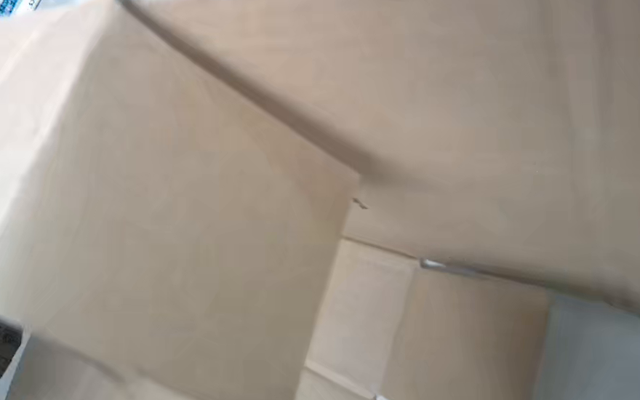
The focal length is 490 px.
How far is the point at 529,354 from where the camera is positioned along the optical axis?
180 mm

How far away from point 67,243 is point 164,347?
23mm

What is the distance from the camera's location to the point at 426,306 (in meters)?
0.197

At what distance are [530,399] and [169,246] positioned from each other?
0.139 metres

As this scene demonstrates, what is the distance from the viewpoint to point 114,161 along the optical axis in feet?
0.228

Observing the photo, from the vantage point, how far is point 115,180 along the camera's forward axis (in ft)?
0.228

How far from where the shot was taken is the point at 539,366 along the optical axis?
0.178 metres

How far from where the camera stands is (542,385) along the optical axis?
0.176m

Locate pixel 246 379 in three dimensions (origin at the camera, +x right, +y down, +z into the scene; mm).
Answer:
(-14, 30, 89)

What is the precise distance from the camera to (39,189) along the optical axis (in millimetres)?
62

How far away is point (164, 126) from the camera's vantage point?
0.075m

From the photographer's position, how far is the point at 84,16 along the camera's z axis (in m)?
0.070

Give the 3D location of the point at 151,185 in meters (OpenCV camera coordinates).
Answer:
(-0.027, -0.002, 0.074)

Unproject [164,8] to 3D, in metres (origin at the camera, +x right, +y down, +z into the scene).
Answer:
(-0.022, -0.026, 0.067)
